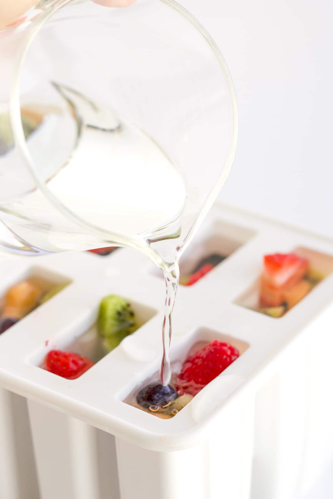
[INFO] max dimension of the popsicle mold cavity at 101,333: 5 cm
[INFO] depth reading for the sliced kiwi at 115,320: 42 cm
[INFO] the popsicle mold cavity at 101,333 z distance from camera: 43 cm
